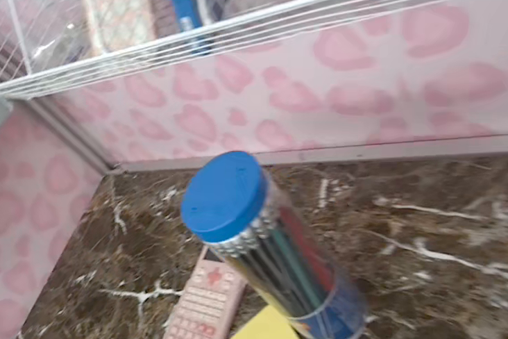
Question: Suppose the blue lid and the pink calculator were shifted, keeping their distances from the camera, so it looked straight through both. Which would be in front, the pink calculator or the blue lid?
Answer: the blue lid

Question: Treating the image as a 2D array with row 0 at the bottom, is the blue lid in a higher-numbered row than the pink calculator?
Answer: yes

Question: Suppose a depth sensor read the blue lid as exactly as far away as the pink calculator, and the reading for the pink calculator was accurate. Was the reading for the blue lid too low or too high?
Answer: too high

